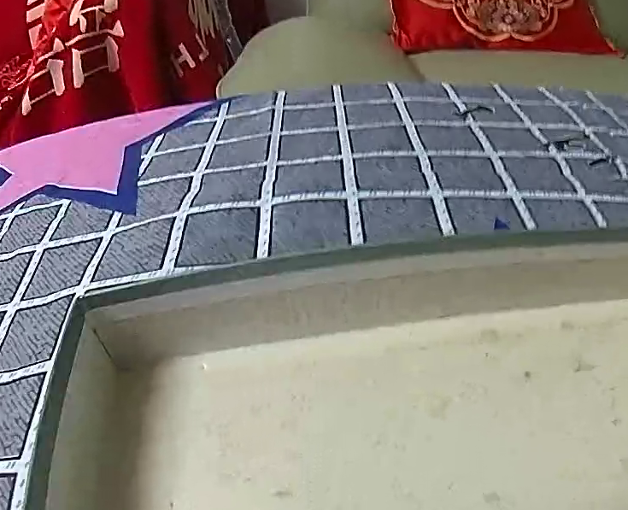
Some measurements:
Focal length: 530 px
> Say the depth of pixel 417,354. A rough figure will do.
0.17 m.
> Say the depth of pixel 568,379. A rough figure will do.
0.15 m.
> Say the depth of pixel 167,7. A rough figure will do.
0.69 m.
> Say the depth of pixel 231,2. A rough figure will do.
1.11 m.
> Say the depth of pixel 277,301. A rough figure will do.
0.17 m.
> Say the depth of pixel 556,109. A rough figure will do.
0.34 m.
